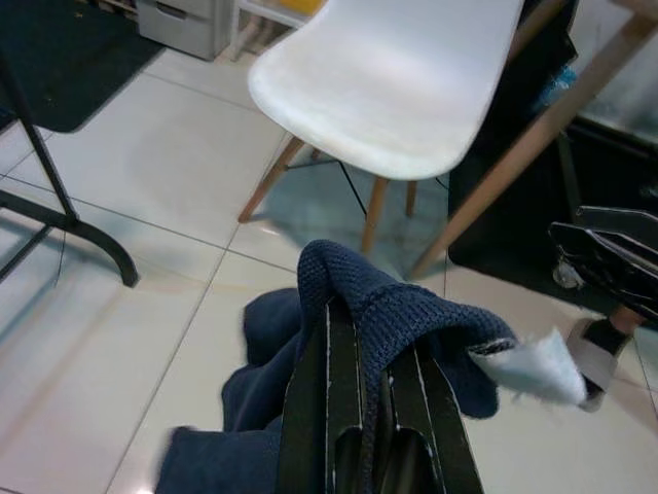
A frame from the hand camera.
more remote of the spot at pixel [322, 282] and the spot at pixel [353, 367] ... the spot at pixel [322, 282]
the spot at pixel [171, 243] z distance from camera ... 1005 mm
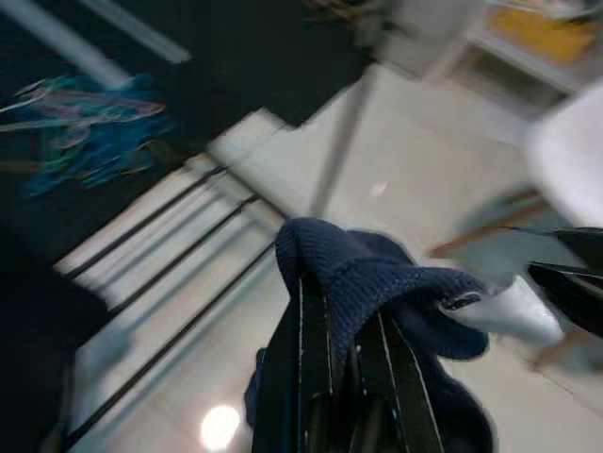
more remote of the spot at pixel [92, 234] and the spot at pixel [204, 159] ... the spot at pixel [204, 159]
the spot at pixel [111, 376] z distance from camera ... 698 mm
